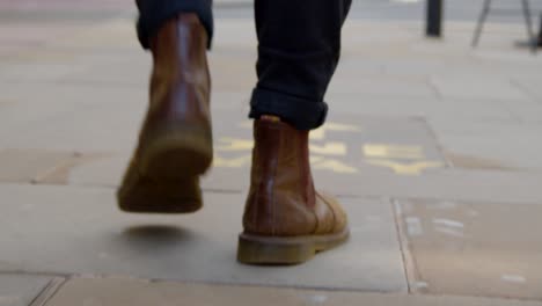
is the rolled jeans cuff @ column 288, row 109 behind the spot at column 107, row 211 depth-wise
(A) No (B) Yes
A
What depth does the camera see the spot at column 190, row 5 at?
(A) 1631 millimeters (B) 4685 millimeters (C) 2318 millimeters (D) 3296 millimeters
A
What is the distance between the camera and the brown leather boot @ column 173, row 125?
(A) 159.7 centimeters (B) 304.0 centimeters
A
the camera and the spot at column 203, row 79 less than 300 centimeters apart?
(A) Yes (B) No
A
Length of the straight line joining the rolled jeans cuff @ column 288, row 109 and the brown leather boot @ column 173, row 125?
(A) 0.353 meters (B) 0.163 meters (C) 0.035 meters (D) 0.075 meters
B
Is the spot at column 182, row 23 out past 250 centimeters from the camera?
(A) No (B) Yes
A
